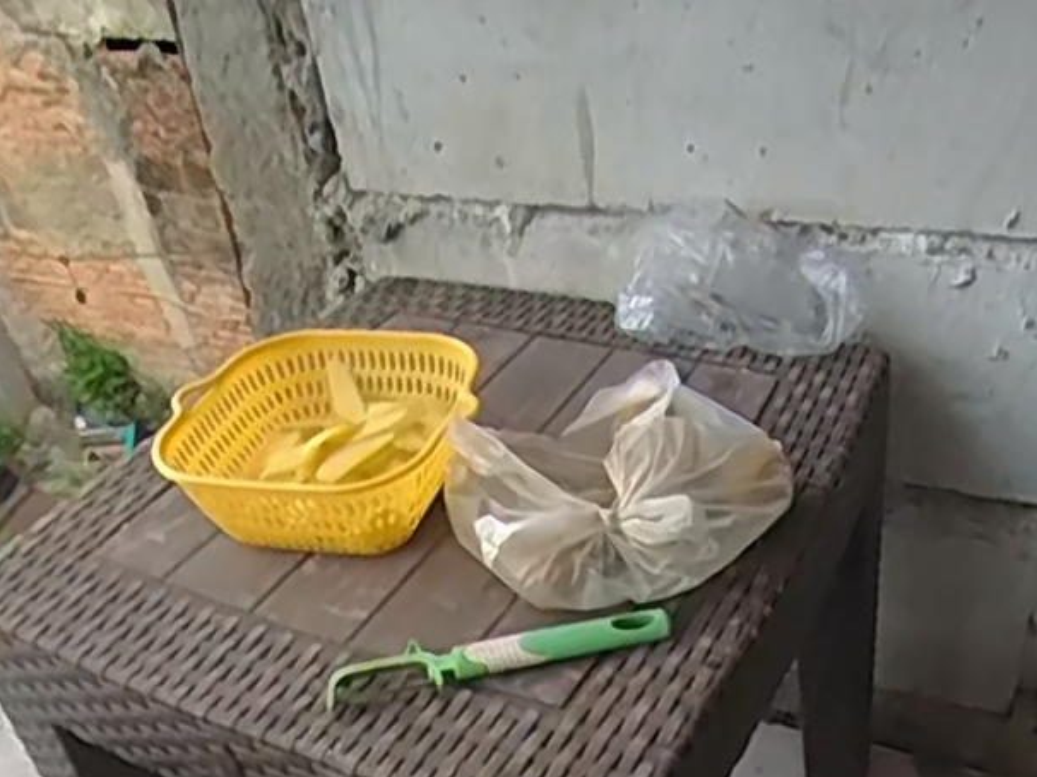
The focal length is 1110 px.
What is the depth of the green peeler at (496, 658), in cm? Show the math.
Edge pixels: (326, 682), (670, 621)
Real span ≈ 17.6 cm
Apparent span = √((670 − 326)² + (682 − 621)²) = 349 px
Distance = focal length × real span ÷ apparent span = 1110 × 17.6 ÷ 349 = 56.0 cm
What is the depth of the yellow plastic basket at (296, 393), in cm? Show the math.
Edge pixels: (151, 444), (450, 444)
Real span ≈ 18.2 cm
Apparent span = 450 − 151 = 299 px
Distance = focal length × real span ÷ apparent span = 1110 × 18.2 ÷ 299 = 67.6 cm
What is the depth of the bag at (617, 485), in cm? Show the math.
Edge pixels: (458, 542), (778, 440)
Real span ≈ 18.5 cm
Apparent span = √((778 − 458)² + (542 − 440)²) = 336 px
Distance = focal length × real span ÷ apparent span = 1110 × 18.5 ÷ 336 = 61.1 cm
